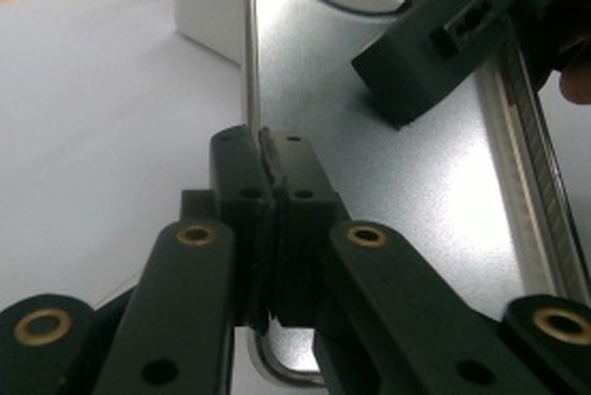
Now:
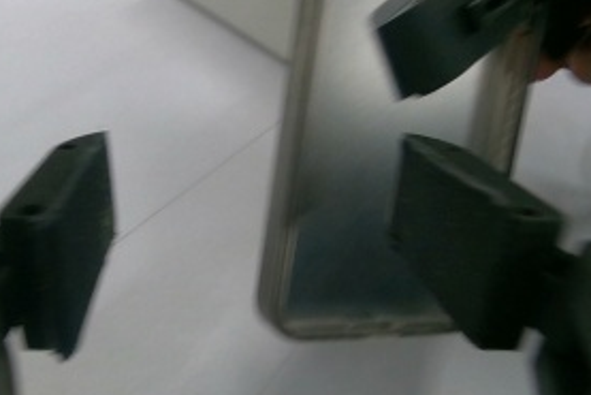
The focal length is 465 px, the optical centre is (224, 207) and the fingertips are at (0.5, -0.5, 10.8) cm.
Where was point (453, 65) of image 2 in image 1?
[434, 91]
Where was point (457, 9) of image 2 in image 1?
[430, 34]
